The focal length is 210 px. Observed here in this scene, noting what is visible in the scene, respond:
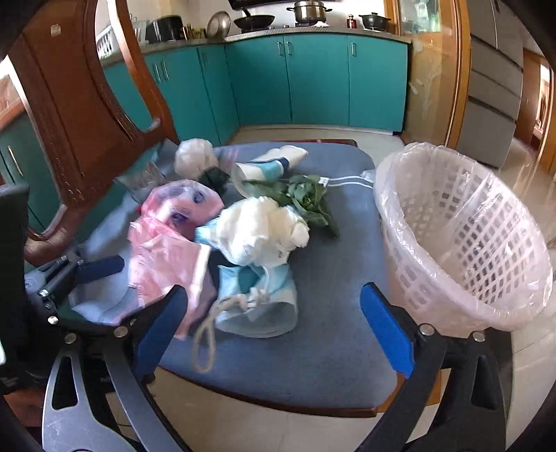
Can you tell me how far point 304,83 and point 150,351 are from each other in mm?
1549

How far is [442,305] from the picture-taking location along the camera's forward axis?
0.438ft

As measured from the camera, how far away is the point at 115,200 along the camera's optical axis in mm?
338

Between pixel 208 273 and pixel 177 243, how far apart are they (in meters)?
0.03

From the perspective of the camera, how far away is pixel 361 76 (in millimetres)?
1078

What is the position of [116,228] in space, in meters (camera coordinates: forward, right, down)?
(0.285, -0.264, 0.005)

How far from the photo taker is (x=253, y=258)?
136 millimetres

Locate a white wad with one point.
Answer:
[264, 226]

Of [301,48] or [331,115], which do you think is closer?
[301,48]

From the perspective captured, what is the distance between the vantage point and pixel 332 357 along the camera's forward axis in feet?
0.44

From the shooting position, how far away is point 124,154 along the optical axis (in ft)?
0.97

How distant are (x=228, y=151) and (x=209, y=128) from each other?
0.93 m

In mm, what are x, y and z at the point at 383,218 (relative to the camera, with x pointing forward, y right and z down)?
(173, 96, -7)

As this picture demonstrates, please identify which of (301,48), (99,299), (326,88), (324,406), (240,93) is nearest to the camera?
(324,406)

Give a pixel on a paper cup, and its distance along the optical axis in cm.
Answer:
(264, 170), 24.9 cm

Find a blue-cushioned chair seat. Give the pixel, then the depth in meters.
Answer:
[330,278], 0.183 meters

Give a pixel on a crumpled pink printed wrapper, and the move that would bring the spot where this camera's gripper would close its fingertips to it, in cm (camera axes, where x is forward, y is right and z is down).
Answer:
[167, 250], offset (2.4, -8.7, -1.7)

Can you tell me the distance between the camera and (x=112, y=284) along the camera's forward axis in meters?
0.20

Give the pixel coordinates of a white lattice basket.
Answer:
(462, 236)

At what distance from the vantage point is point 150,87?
327 millimetres

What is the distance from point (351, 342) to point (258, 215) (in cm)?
11.9

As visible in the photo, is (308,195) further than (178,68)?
No
